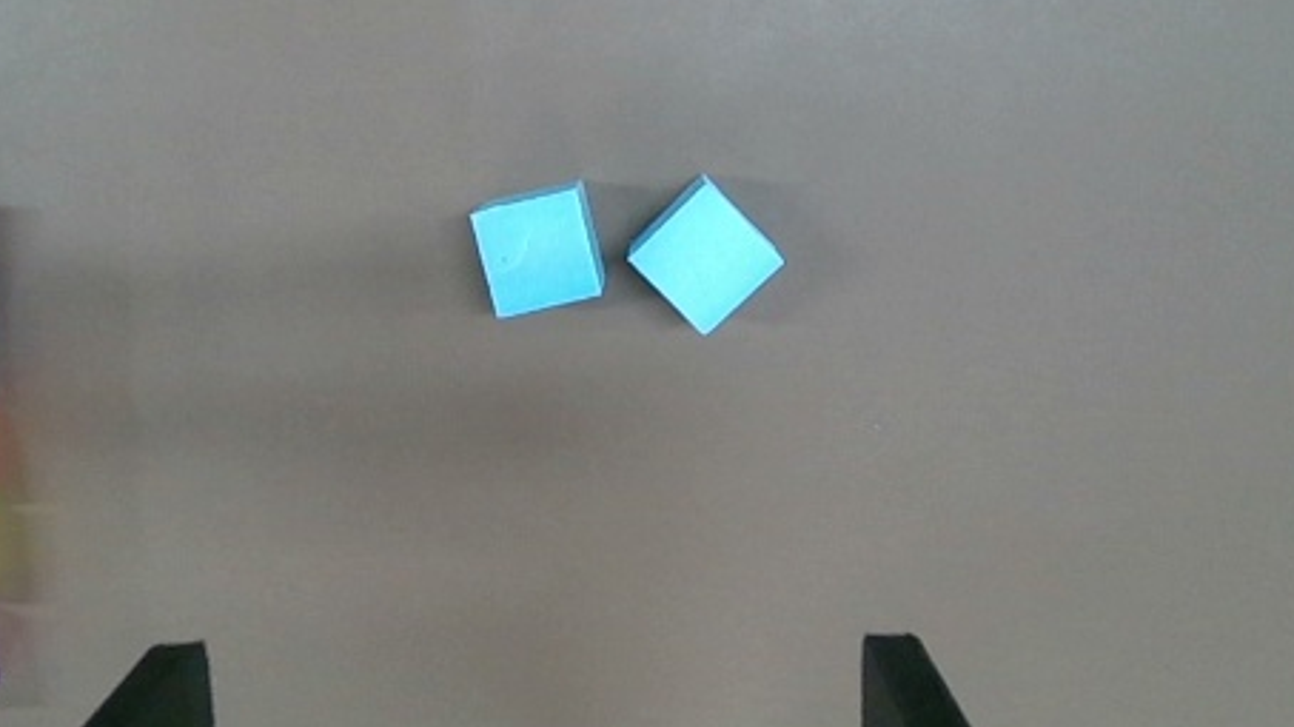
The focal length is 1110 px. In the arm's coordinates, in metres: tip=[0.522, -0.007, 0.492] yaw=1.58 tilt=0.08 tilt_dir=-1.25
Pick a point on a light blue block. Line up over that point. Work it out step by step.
Light blue block: pixel (702, 252)
Going straight down, the gripper lands at: (649, 249)
Gap right in the picture ≈ 0.029 m
Gap up in the picture ≈ -0.002 m
Picture right, in the arm's axes = (cos(yaw), sin(yaw)) = (cos(1.58), sin(1.58)) = (-0.009, 1.000)
Picture up, in the arm's axes = (-sin(yaw), cos(yaw)) = (-1.000, -0.009)
Move = gap right · picture right + gap up · picture up = 0.029 · (-0.009, 1.000) + (-0.002) · (-1.000, -0.009) = (0.002, 0.029) m
New position = tip + move = (0.522, -0.007) + (0.002, 0.029) = (0.524, 0.022) m
Distance to move = √(0.002² + 0.029²) = 0.029 m
Lined up before moving (within 0.02 m)? 0.029 ≥ 0.02, so no
